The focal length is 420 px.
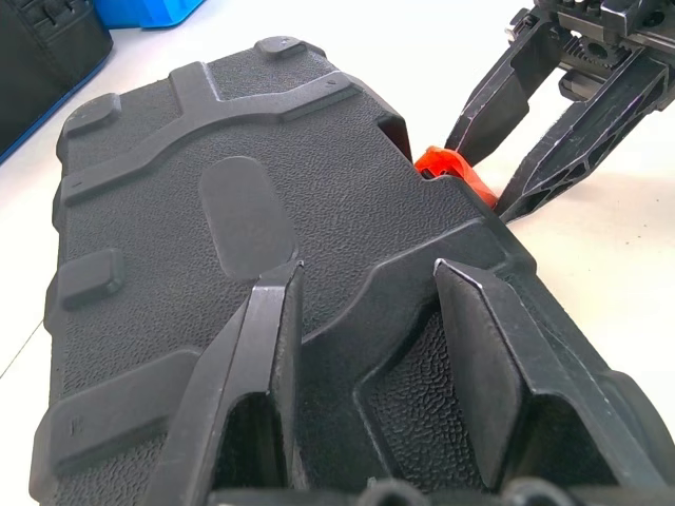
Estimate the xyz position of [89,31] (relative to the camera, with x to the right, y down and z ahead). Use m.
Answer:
(-0.221, -0.201, 0.366)

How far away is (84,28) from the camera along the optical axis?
0.36 meters

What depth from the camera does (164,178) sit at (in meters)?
0.16

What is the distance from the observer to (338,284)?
117mm

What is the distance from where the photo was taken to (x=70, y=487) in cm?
9.8

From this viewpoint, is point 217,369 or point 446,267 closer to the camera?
point 217,369

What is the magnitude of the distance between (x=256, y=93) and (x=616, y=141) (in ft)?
0.47

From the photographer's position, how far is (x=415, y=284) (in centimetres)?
11.2

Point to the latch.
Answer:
(470,178)

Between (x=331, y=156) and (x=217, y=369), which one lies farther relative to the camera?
(x=331, y=156)

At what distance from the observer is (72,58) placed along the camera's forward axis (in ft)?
1.15

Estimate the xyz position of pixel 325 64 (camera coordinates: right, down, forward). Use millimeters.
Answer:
(-5, -88, 189)

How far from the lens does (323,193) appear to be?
0.14 m

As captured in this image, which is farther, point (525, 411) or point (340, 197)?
point (340, 197)

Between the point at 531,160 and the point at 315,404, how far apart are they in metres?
0.11

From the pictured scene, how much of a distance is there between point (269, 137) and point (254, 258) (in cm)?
5.9

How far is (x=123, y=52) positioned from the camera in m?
0.39

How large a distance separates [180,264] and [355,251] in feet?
0.19
